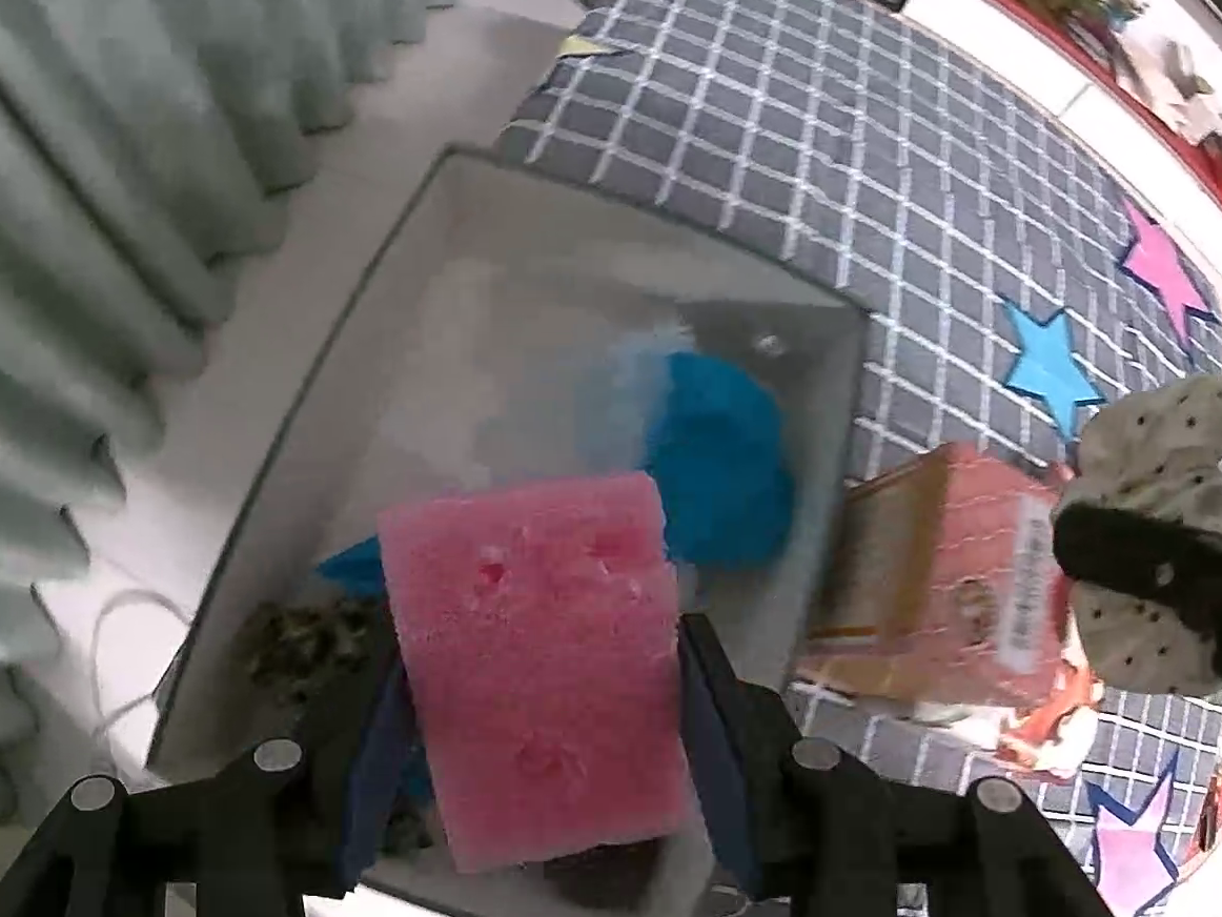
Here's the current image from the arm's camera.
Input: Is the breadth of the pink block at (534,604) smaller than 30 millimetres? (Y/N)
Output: N
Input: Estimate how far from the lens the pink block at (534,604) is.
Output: Somewhere near 100 millimetres.
